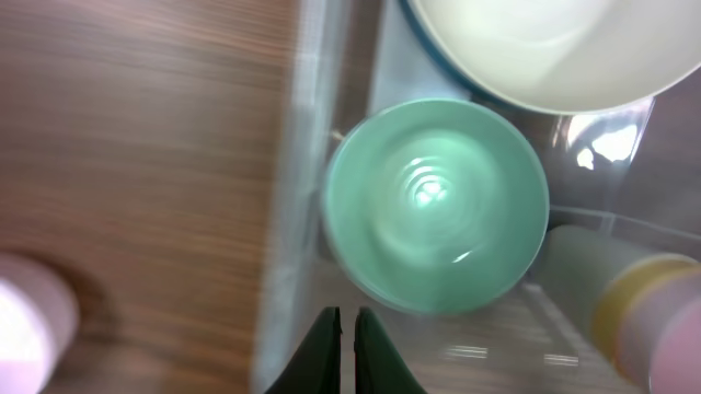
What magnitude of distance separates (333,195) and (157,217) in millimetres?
139

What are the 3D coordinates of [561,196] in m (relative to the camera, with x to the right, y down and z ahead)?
(0.169, -0.001, 0.284)

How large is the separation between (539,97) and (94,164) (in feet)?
0.990

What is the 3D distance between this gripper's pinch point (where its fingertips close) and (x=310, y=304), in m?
0.208

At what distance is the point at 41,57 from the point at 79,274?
0.157 metres

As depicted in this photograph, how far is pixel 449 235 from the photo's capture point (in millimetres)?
251

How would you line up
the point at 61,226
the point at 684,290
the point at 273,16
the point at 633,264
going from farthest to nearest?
the point at 61,226 > the point at 273,16 > the point at 633,264 > the point at 684,290

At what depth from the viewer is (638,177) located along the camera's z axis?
285 millimetres

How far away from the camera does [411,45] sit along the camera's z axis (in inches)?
9.77

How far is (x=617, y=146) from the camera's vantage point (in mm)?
277

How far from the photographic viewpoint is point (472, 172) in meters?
0.239

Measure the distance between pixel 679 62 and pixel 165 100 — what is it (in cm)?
31.3

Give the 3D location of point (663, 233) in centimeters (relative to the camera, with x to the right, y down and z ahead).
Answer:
(26.6, 3.0, 30.0)

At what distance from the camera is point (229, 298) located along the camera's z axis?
0.287 metres

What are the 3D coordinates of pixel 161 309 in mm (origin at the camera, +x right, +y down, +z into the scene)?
(-154, 90, 285)

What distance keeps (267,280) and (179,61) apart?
173 millimetres

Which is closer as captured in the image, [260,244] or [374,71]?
[374,71]

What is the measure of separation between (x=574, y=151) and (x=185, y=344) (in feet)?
1.151

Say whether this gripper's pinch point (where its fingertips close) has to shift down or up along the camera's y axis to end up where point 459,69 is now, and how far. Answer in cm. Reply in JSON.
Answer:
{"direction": "up", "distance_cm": 10.2}

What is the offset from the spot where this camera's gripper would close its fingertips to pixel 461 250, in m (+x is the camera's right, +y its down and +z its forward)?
(0.078, 0.003, 0.153)

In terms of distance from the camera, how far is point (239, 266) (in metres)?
0.281

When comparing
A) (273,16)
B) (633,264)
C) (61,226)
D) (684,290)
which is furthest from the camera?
(61,226)

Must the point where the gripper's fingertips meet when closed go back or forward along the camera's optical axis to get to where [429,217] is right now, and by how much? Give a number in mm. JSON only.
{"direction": "forward", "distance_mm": 158}

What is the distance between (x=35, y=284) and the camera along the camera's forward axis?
9.88 inches

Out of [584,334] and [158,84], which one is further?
[158,84]

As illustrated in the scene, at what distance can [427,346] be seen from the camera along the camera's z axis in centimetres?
31.1
